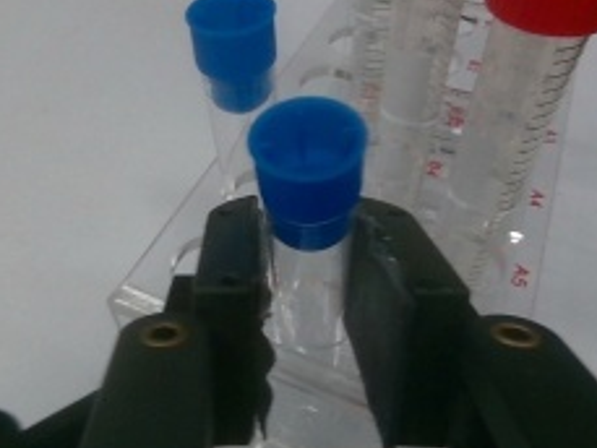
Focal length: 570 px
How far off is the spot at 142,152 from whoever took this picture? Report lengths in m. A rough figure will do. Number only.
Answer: 0.25
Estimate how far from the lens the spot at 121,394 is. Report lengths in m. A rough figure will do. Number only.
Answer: 0.06
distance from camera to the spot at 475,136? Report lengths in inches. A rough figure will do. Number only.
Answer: 5
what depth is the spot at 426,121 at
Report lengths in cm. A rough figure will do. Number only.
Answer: 15
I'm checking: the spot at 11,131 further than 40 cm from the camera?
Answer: no
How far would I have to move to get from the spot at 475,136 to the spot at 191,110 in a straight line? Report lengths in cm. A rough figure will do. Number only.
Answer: 17
